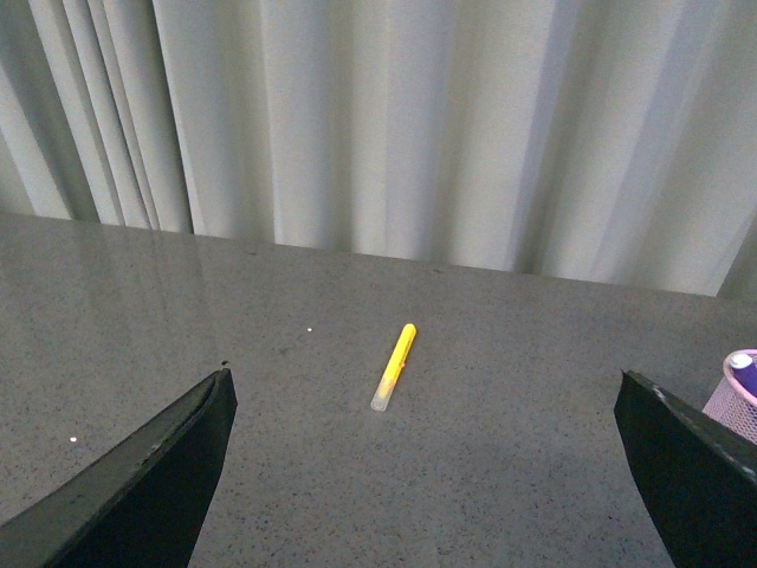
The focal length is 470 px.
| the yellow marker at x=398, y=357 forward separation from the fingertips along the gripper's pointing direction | 12.7in |
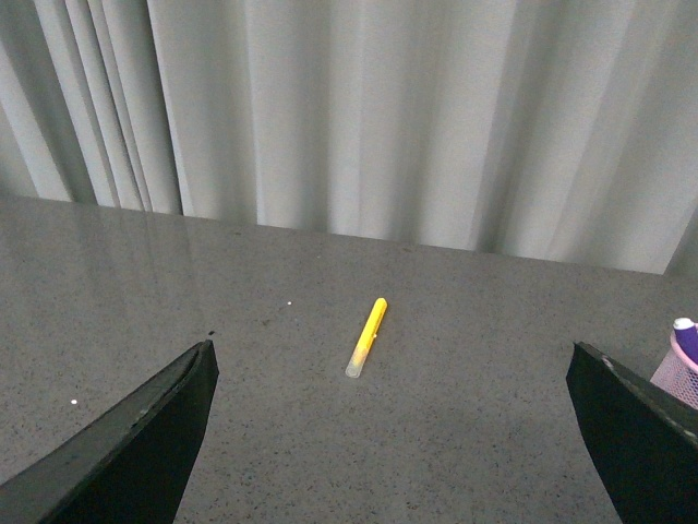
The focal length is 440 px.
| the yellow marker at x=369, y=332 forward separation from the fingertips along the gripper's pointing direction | 12.6in |
